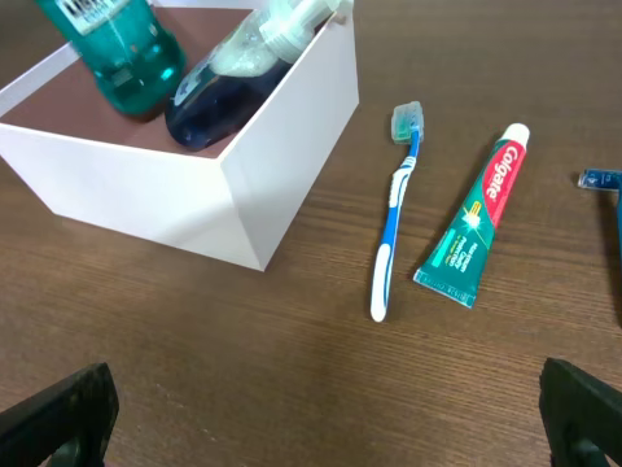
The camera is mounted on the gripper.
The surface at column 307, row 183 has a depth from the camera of 30.3 cm.
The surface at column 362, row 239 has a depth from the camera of 27.3 cm.
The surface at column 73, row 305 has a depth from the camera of 27.5 cm.
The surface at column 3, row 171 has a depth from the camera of 39.0 cm.
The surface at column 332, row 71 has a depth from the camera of 30.1 cm.
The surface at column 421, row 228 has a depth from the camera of 27.0 cm.
